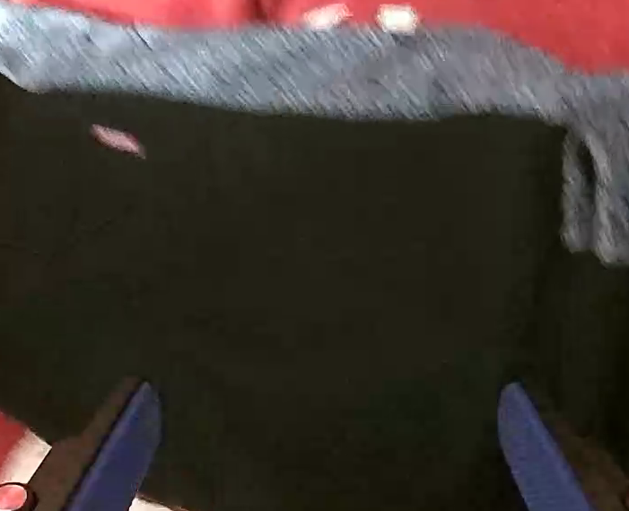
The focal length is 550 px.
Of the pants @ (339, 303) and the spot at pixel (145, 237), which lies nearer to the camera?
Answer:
the pants @ (339, 303)
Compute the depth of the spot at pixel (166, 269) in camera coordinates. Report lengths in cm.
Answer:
21.3 centimeters
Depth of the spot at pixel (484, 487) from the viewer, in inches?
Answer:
5.9 inches
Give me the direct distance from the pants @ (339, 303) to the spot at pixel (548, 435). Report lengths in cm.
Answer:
10.6 centimeters
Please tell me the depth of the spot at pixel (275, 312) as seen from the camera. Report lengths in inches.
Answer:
7.6 inches
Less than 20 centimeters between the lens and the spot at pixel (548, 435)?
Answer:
yes
